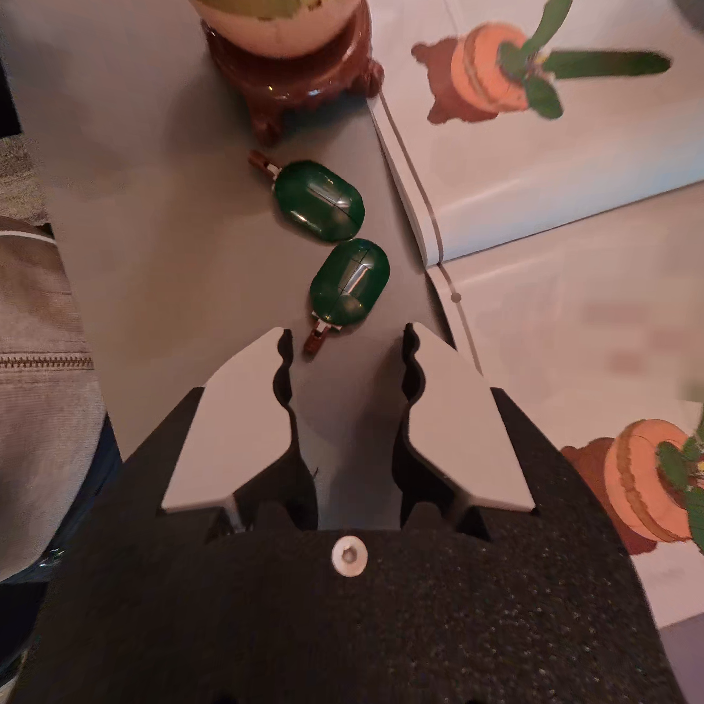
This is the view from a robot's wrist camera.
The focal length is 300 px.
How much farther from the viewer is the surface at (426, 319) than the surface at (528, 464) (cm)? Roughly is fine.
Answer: 8 centimeters
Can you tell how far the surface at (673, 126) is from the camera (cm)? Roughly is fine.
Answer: 15 centimeters
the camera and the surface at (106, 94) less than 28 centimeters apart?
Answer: Yes
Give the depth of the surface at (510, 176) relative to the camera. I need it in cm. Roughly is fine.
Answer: 15 centimeters
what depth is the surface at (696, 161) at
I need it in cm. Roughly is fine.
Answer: 15 centimeters
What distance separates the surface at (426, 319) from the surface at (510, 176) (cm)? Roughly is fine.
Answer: 8 centimeters
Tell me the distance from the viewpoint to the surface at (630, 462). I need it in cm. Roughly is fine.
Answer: 14 centimeters
